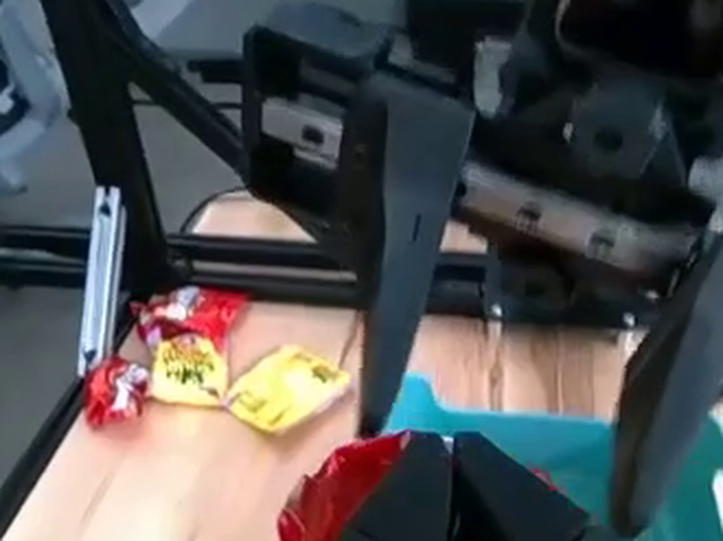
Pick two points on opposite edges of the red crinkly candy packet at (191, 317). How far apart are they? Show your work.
Actual size ≈ 8.1 cm
Edge pixels: (136, 316), (235, 319)
Size in pixels = sqrt((235 - 136)^2 + (319 - 316)^2) = 99 px
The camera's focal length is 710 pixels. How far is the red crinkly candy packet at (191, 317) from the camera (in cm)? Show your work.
Depth = focal length * actual size / size in pixels = 710 * 8.1 / 99 = 58.1 cm
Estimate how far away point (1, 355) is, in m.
1.850
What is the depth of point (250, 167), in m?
0.210
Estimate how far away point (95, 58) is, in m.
0.503
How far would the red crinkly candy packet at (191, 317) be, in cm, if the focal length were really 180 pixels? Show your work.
Depth = focal length * actual size / size in pixels = 180 * 8.1 / 99 = 14.7 cm
